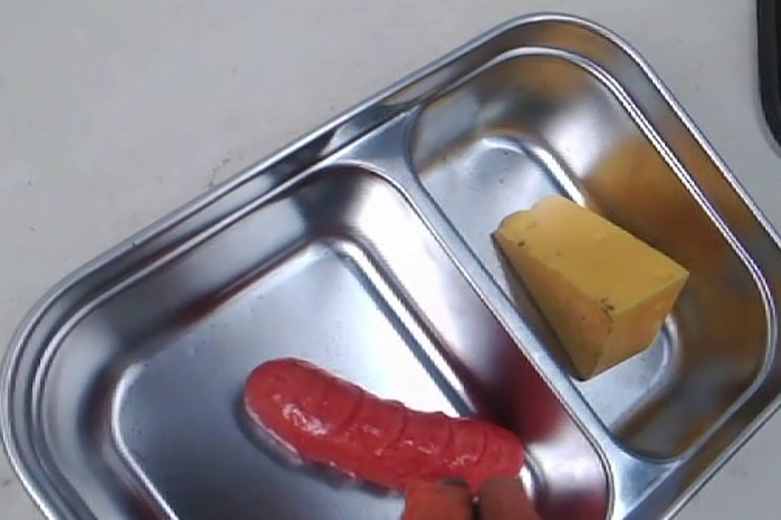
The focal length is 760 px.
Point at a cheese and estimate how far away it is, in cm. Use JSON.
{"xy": [603, 290], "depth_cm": 25.8}
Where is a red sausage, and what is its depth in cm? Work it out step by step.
Position in the image: (322, 417)
Endpoints: (366, 479), (392, 401)
Size in pixels = √((392 - 366)² + (479 - 401)²) = 82 px
Actual size ≈ 2.6 cm
Distance = focal length × actual size / size in pixels = 760 × 2.6 / 82 = 24.1 cm
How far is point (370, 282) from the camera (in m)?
0.274
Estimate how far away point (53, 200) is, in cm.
25.3
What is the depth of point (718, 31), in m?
0.350
